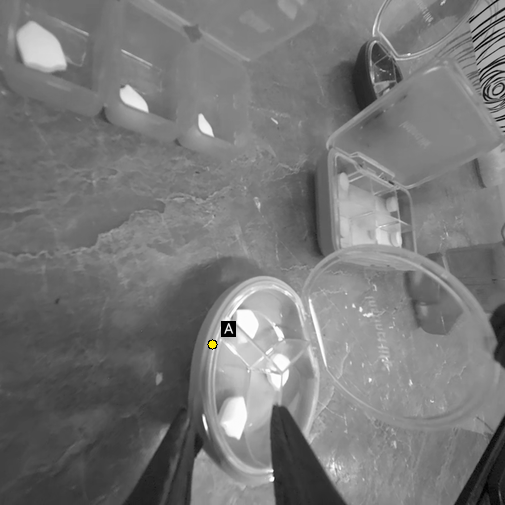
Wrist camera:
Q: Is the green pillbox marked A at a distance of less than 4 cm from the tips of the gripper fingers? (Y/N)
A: Y
